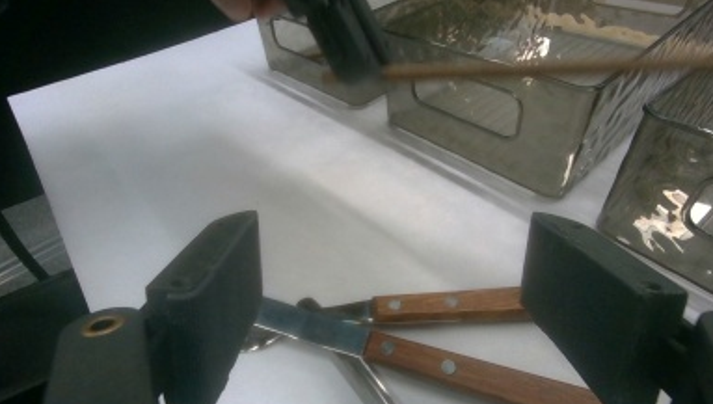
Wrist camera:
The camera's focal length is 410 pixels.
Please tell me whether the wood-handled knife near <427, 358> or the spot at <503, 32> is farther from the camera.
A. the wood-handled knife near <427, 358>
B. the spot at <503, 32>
B
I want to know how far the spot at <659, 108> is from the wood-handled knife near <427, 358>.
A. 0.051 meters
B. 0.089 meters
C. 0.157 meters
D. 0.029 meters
C
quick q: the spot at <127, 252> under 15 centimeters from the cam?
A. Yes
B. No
B
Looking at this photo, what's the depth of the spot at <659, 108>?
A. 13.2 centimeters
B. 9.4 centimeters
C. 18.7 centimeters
C
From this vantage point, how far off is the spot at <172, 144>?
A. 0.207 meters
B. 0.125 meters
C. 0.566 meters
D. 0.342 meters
D
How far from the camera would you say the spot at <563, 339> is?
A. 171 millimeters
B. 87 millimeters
B
